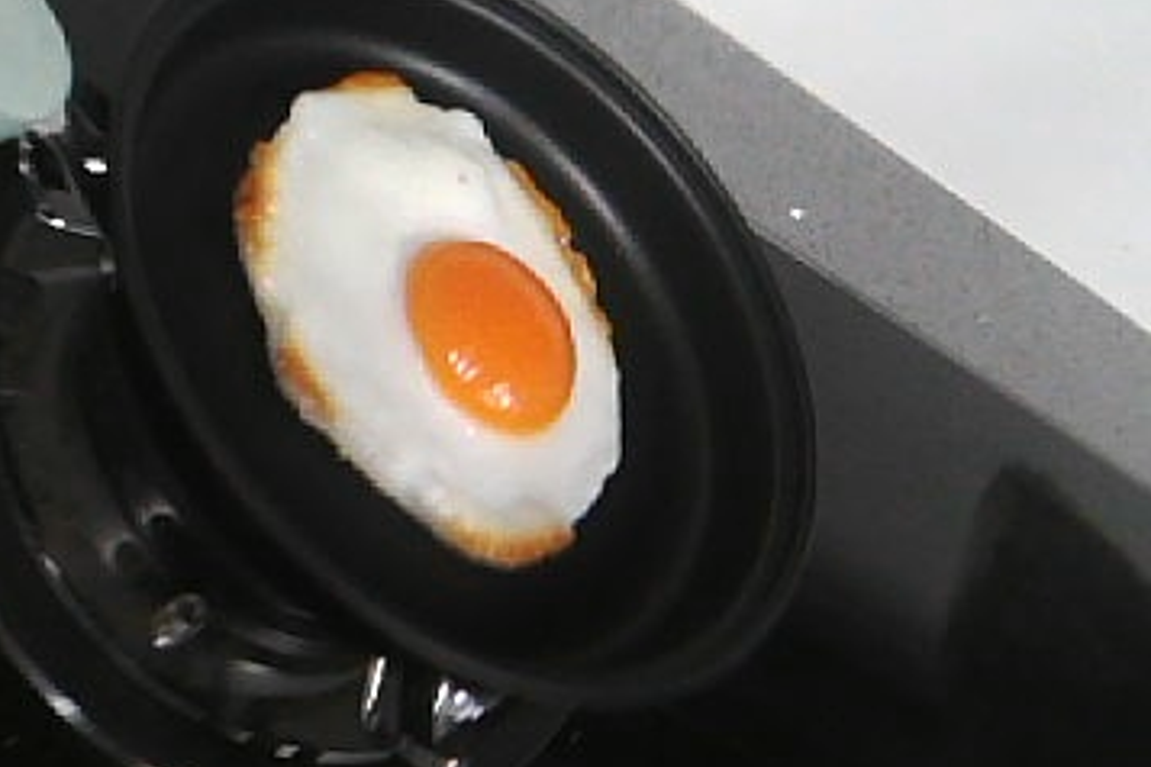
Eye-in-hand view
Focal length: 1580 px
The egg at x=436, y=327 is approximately 10 cm in width.
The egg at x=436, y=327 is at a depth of 31 cm.
